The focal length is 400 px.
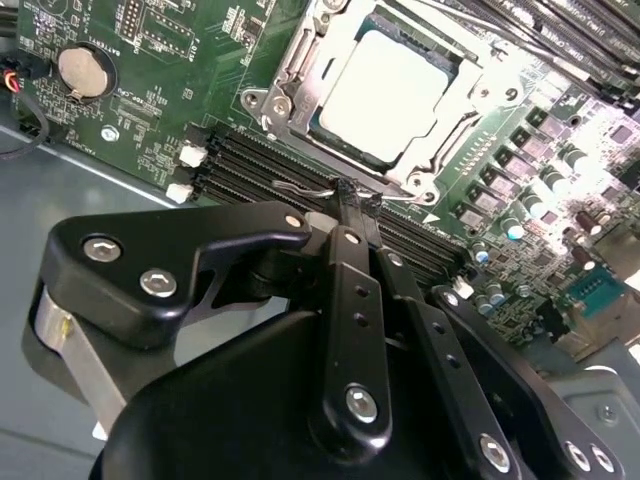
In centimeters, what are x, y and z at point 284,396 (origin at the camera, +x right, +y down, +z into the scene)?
(-0.6, 2.7, 6.6)

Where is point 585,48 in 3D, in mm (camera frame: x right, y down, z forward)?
(103, -73, 151)

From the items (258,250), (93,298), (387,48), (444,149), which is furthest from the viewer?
(444,149)

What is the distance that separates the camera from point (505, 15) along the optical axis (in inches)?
5.77

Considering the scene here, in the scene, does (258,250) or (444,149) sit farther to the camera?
(444,149)

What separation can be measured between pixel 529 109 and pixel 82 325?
0.177 metres

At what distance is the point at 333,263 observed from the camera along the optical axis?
102 millimetres

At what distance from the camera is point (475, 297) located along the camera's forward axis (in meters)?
0.225

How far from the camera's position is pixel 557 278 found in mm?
215

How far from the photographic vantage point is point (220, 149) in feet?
0.581

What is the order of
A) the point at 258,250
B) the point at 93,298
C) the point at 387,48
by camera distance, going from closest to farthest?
the point at 93,298
the point at 258,250
the point at 387,48

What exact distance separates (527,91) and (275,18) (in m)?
0.106

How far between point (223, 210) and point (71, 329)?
44 mm

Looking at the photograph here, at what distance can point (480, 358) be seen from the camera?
0.101 m

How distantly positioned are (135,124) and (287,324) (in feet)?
0.466

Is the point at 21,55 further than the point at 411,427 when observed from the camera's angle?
Yes

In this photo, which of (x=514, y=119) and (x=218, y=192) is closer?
(x=514, y=119)

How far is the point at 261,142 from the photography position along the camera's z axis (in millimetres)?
181

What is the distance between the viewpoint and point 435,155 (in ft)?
0.575

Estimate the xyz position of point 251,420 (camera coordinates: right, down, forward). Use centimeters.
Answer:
(-1.0, 2.8, 6.0)

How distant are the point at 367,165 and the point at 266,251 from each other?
3.59 inches

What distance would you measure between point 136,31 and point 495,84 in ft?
0.481

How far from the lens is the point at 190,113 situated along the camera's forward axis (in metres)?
0.176
